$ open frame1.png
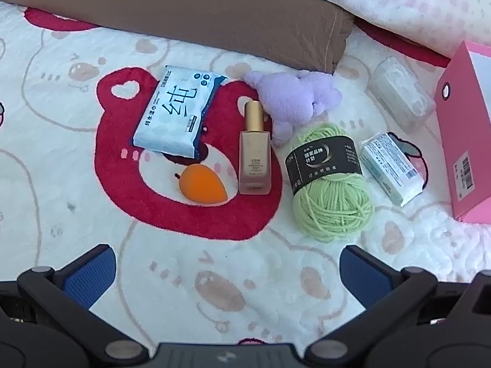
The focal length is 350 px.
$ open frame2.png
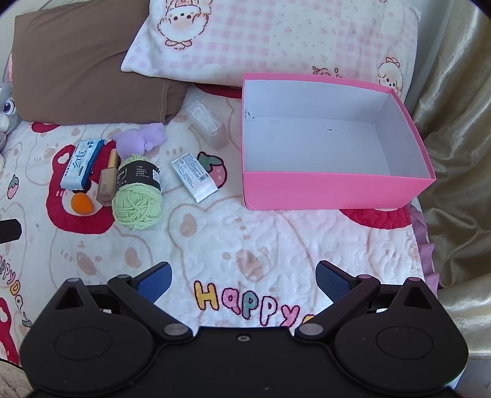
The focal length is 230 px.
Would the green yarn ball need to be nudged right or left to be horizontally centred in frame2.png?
right
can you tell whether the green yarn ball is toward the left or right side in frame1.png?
right
